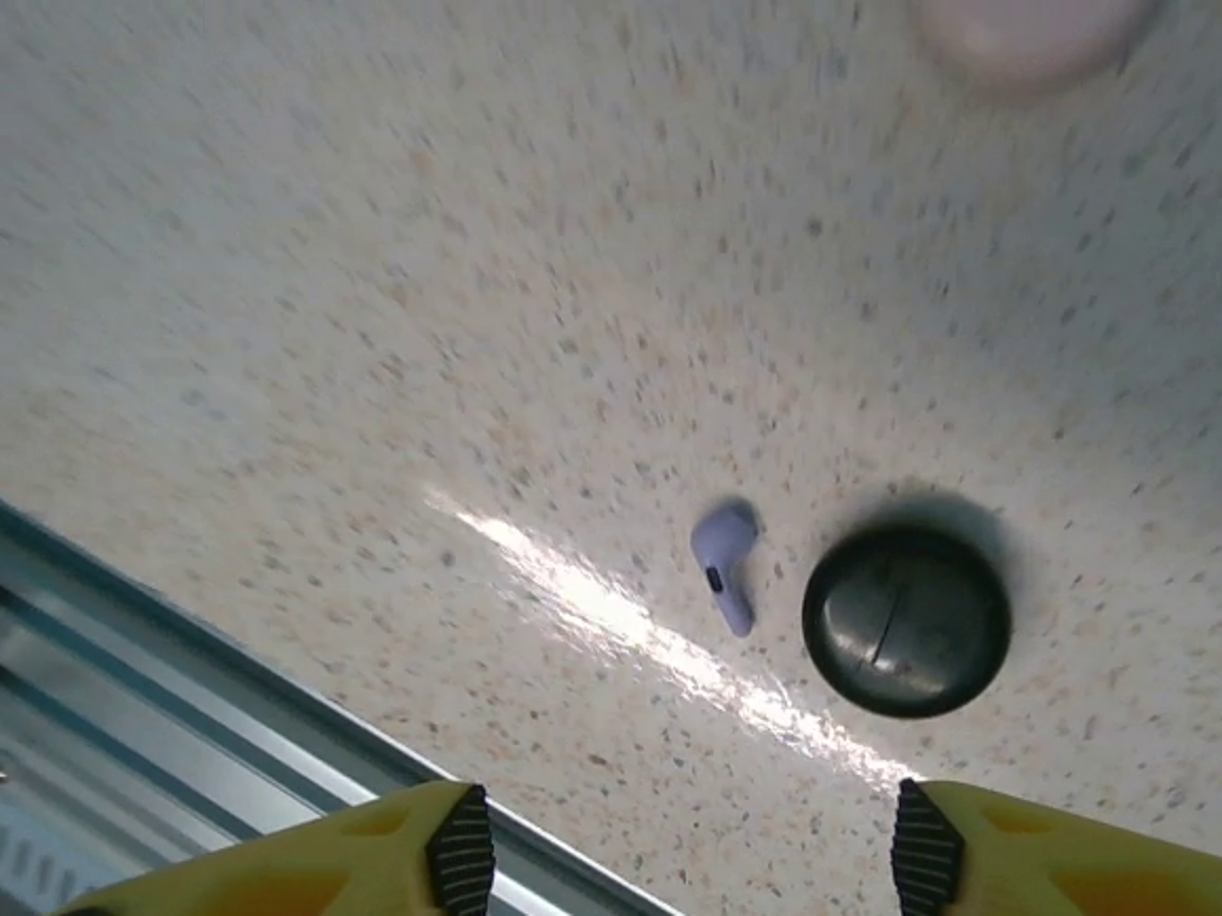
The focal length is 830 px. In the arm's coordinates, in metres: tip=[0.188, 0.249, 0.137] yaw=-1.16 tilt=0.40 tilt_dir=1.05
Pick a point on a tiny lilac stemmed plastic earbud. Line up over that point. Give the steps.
Tiny lilac stemmed plastic earbud: pixel (724, 566)
Where the gripper would land: (803, 594)
Gap right in the picture ~ -0.021 m
Gap up in the picture ~ 0.005 m
Picture right, in the arm's axes = (cos(yaw), sin(yaw)) = (cos(-1.16), sin(-1.16)) = (0.399, -0.917)
Picture up, in the arm's axes = (-sin(yaw), cos(yaw)) = (0.917, 0.399)
Move = gap right * picture right + gap up * picture up = -0.021 * (0.399, -0.917) + 0.005 * (0.917, 0.399) = (-0.004, 0.021) m
Goal = tip + move = (0.188, 0.249) + (-0.004, 0.021) = (0.184, 0.270) m
Distance to move = sqrt((-0.004)**2 + 0.021**2) = 0.021 m
Lined up already (within 0.02 m)? 0.021 >= 0.02, so no
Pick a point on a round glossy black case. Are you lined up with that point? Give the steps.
Round glossy black case: pixel (906, 619)
Where the gripper would land: (803, 594)
Gap right in the picture ~ 0.024 m
Gap up in the picture ~ -0.004 m
Picture right, in the arm's axes = (cos(yaw), sin(yaw)) = (cos(-1.16), sin(-1.16)) = (0.399, -0.917)
Picture up, in the arm's axes = (-sin(yaw), cos(yaw)) = (0.917, 0.399)
Move = gap right * picture right + gap up * picture up = 0.024 * (0.399, -0.917) + (-0.004) * (0.917, 0.399) = (0.006, -0.024) m
Goal = tip + move = (0.188, 0.249) + (0.006, -0.024) = (0.194, 0.225) m
Distance to move = sqrt(0.006**2 + (-0.024)**2) = 0.025 m
Lined up (within 0.02 m)? 0.025 >= 0.02, so no
